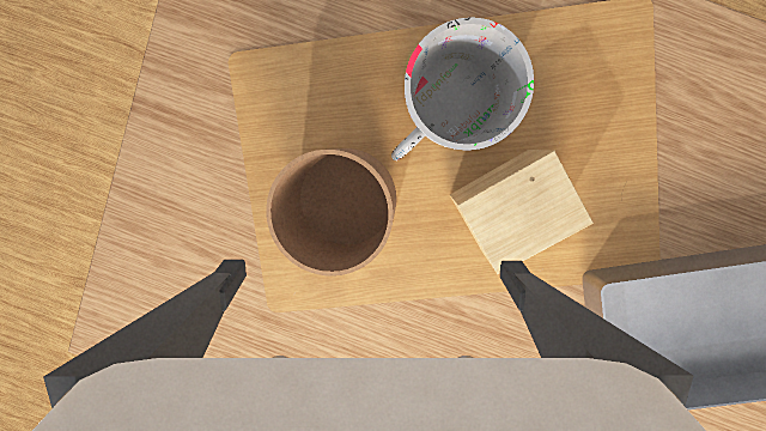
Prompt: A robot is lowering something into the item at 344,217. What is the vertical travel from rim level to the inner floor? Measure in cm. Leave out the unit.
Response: 10.1

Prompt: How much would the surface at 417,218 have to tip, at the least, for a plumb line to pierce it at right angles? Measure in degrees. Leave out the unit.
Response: 0

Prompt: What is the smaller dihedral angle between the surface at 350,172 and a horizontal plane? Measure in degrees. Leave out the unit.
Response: 0

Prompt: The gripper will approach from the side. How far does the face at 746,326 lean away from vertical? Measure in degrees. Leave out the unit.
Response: 90

